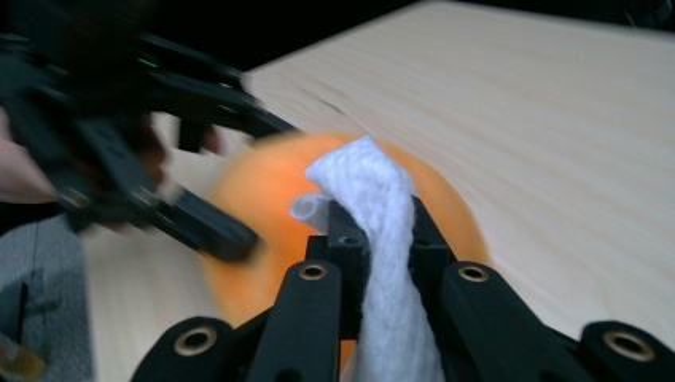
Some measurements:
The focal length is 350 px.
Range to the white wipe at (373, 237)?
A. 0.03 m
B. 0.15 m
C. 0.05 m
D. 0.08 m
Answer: D.
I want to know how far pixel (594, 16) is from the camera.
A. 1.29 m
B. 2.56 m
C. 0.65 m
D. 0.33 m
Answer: A.
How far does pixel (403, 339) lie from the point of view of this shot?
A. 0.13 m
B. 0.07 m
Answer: B.
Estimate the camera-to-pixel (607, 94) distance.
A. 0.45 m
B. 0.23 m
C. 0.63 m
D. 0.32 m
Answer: D.
